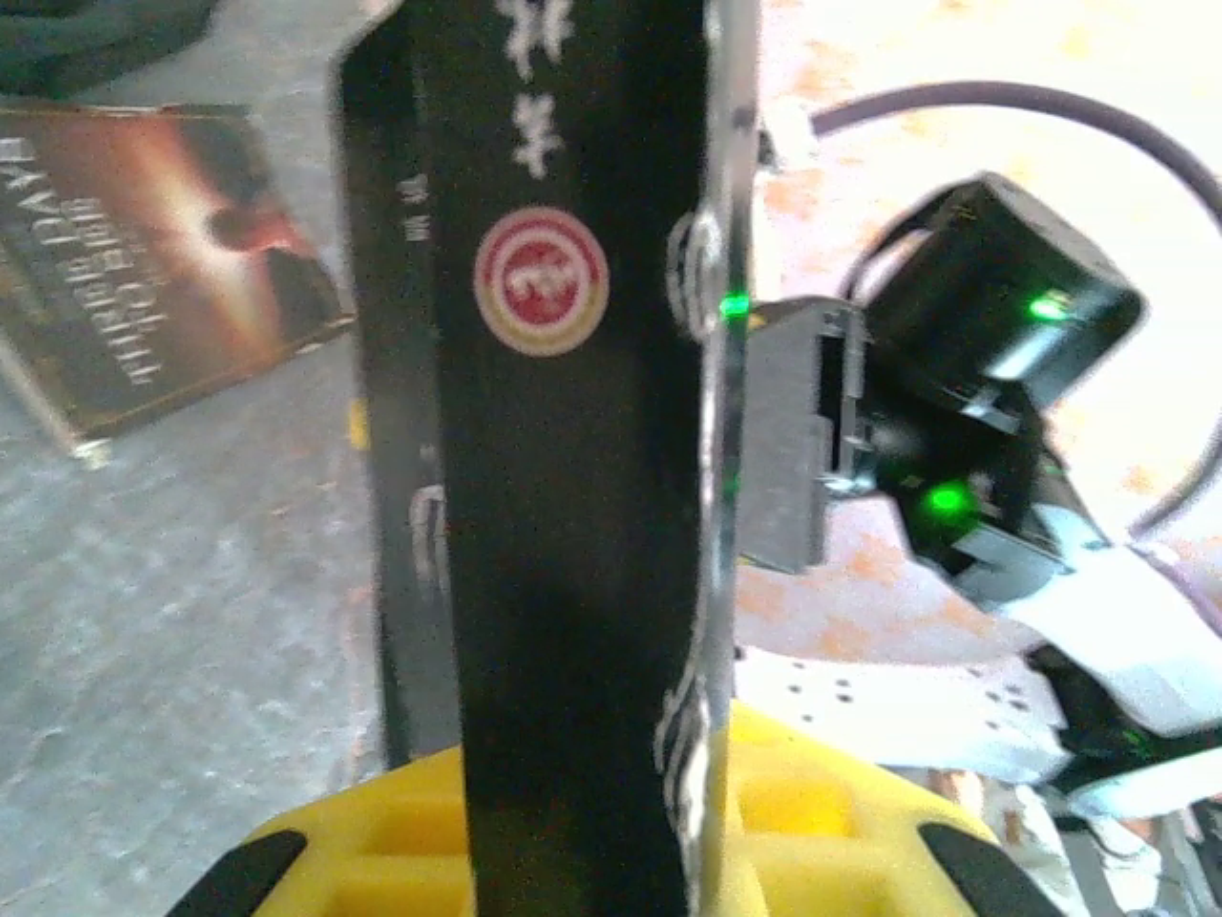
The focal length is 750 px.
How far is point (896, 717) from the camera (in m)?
0.425
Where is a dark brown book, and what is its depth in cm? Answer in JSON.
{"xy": [153, 249], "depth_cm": 36.6}
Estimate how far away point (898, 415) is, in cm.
26.6
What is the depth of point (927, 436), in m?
0.276
